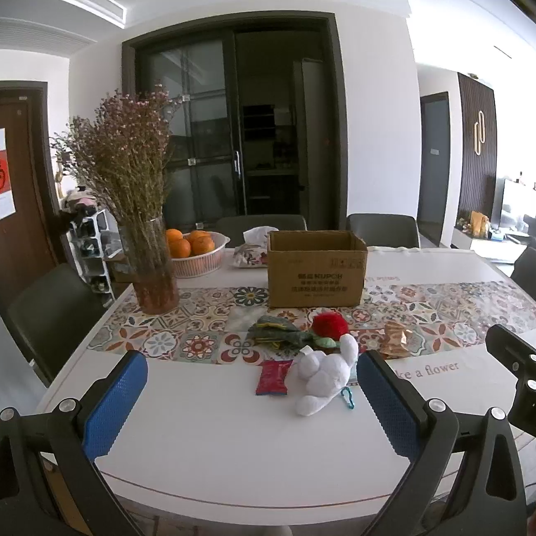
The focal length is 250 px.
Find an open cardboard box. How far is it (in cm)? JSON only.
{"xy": [317, 272], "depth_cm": 56.3}
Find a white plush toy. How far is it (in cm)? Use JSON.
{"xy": [323, 377], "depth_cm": 36.3}
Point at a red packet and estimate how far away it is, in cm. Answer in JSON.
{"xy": [272, 377], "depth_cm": 41.0}
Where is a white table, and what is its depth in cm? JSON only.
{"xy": [214, 433], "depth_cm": 34.1}
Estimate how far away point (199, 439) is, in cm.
33.1
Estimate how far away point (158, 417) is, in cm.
36.4
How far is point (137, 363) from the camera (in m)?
0.10
